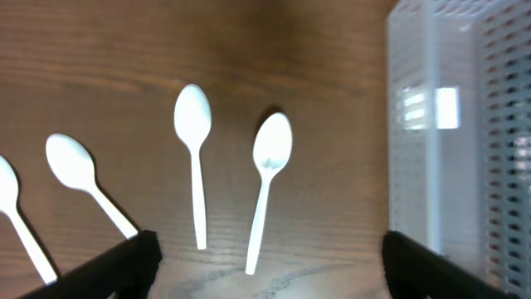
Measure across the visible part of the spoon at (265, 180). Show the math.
True size ≈ 17.1 cm
Edge pixels: (247, 273), (279, 113)
Apparent size = sqrt((279 - 247)^2 + (273 - 113)^2) = 163 px
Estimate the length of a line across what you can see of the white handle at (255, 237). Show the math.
True size ≈ 10.2 cm
Edge pixels: (249, 274), (265, 179)
Apparent size = sqrt((265 - 249)^2 + (274 - 179)^2) = 96 px
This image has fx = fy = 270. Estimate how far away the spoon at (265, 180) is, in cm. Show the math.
Depth = focal length * true size / apparent size = 270 * 17.1 / 163 = 28.3 cm
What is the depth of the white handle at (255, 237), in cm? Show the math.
Depth = focal length * true size / apparent size = 270 * 10.2 / 96 = 28.7 cm
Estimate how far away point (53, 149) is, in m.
0.271
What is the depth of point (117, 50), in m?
0.279
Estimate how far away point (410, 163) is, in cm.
25.1
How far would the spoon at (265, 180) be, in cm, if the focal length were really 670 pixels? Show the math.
Depth = focal length * true size / apparent size = 670 * 17.1 / 163 = 70.3 cm
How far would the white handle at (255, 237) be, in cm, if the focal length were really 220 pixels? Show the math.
Depth = focal length * true size / apparent size = 220 * 10.2 / 96 = 23.4 cm
